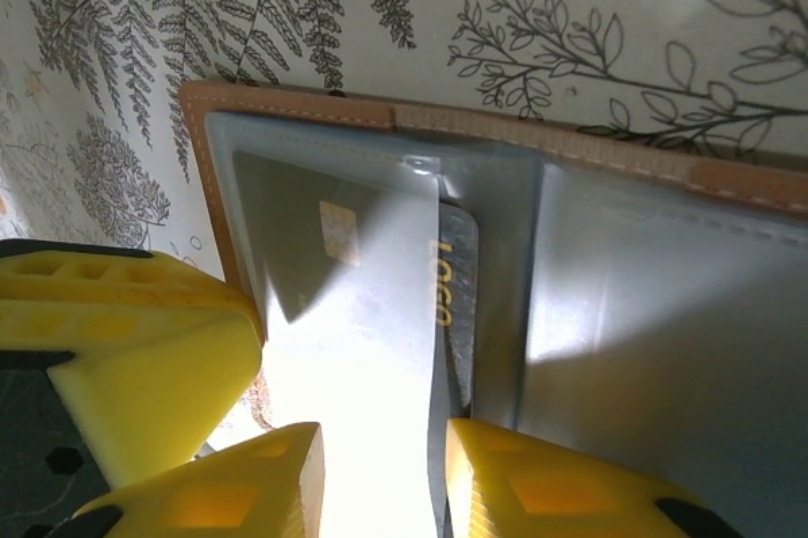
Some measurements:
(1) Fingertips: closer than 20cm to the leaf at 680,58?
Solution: yep
